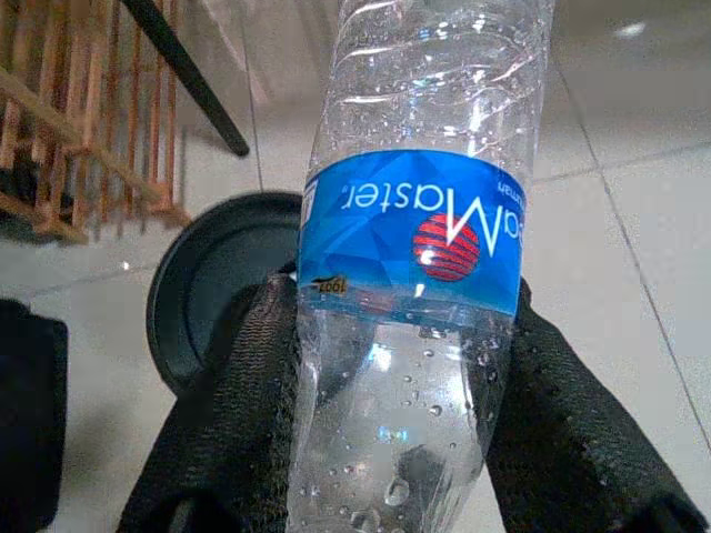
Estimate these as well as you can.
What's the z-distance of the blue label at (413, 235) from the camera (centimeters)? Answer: 6.9 centimeters
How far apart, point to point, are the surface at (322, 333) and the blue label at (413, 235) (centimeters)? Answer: 2.2 centimeters
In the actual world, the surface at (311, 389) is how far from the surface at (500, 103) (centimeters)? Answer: 6.2 centimeters
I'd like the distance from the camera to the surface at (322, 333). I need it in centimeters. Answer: 7.3 centimeters
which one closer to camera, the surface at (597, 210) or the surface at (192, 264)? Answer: The surface at (192, 264)
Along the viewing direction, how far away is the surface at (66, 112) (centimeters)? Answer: 49.3 centimeters
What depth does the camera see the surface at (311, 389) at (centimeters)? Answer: 7.4 centimeters
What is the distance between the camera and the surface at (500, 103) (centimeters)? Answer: 8.4 centimeters
